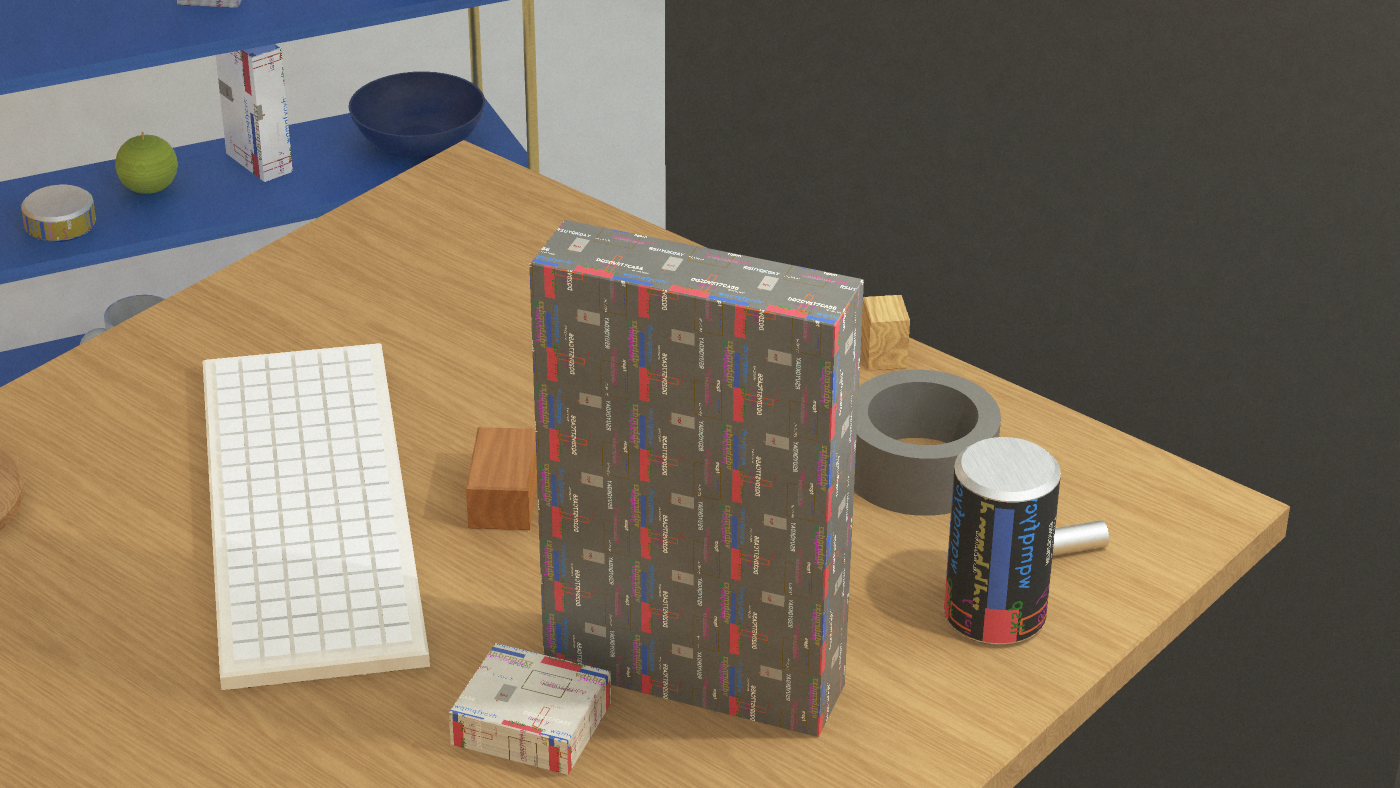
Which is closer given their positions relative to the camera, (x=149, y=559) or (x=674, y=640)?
(x=674, y=640)

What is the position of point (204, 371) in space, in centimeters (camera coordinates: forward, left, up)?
(194.8, 35.8, 1.6)

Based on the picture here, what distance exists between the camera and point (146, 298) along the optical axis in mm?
3383

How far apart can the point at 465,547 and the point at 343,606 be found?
111 mm

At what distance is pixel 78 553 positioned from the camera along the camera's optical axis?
1793 millimetres

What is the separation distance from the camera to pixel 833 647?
163.5 cm

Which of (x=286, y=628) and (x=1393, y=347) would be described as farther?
(x=1393, y=347)

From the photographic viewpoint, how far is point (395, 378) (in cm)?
196.5

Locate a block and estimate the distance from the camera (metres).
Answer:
(502, 479), 1.805 metres

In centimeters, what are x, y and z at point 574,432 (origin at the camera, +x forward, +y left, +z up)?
(158.4, 7.4, -2.3)

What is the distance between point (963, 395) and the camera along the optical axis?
186.9 cm

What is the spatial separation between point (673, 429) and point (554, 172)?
7.791 ft

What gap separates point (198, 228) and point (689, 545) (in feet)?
5.860

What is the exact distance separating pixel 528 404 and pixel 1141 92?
560mm

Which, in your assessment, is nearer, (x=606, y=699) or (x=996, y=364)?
(x=606, y=699)

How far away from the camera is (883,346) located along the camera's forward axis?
196.5 centimetres

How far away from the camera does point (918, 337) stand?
2401 mm

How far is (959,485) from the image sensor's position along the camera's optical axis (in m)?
1.669
